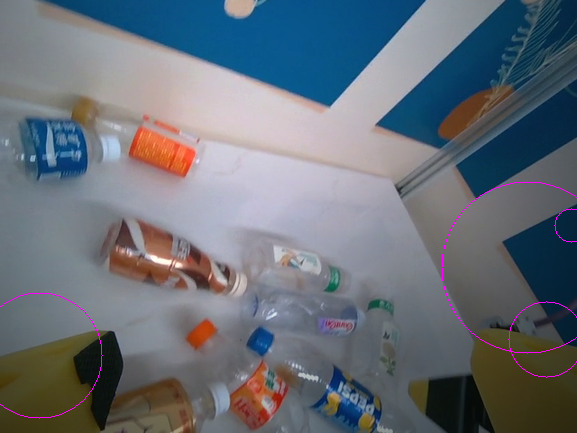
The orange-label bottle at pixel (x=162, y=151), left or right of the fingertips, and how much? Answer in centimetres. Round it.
Left: 16 cm

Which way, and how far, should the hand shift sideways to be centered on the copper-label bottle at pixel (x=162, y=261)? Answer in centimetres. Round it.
Left: 13 cm

